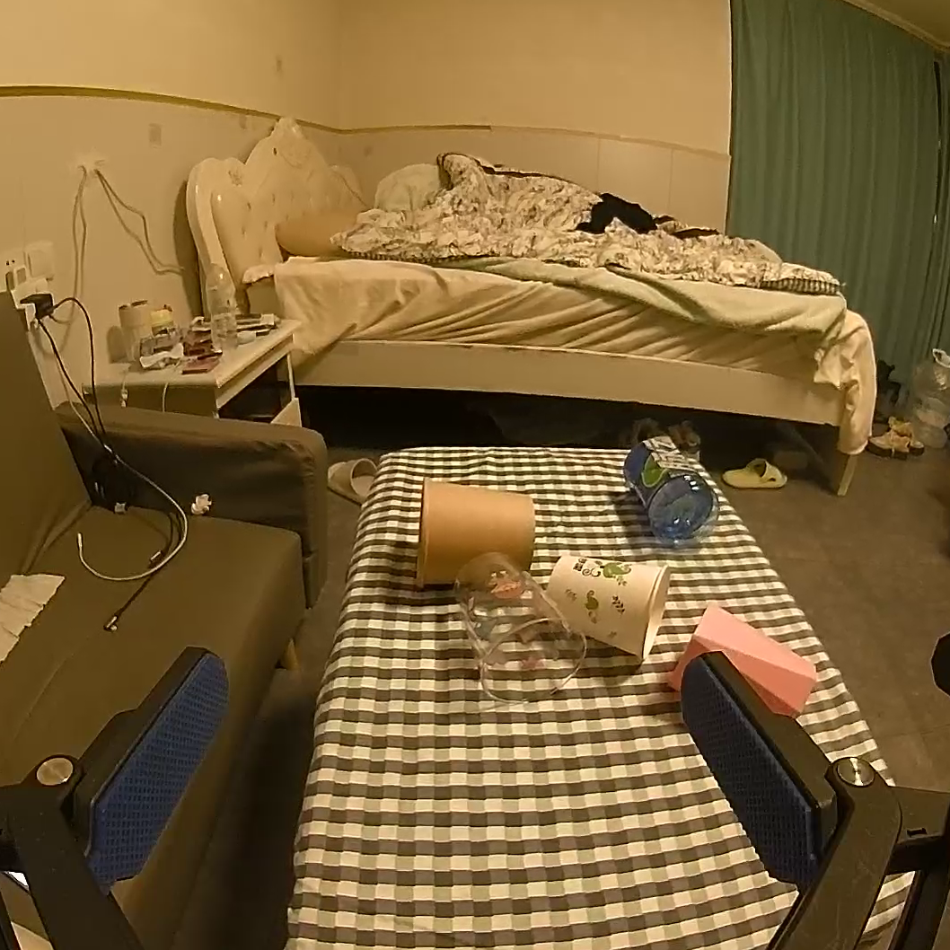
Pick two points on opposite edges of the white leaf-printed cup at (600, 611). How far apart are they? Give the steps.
Physical span: about 5.8 cm
Opposite edges: (589, 638), (621, 562)
Apparent span = sqrt((621 - 589)^2 + (638 - 562)^2) = 82 px
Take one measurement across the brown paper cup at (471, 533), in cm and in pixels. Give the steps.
Physical span: about 8.8 cm
Opposite edges: (420, 531), (534, 537)
Apparent span = sqrt((534 - 420)^2 + (537 - 531)^2) = 114 px
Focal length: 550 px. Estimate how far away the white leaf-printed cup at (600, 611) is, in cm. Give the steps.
Depth = focal length * physical span / apparent span = 550 * 5.8 / 82 = 38.9 cm
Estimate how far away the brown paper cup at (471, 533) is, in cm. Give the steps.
Depth = focal length * physical span / apparent span = 550 * 8.8 / 114 = 42.5 cm
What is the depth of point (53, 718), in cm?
51.2
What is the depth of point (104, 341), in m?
1.112
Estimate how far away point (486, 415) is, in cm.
190.9
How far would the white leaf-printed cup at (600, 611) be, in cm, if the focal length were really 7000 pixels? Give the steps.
Depth = focal length * physical span / apparent span = 7000 * 5.8 / 82 = 495.1 cm
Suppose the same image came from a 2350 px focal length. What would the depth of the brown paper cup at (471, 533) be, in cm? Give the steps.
Depth = focal length * physical span / apparent span = 2350 * 8.8 / 114 = 181.4 cm
